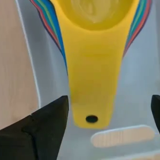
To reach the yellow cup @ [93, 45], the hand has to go left.
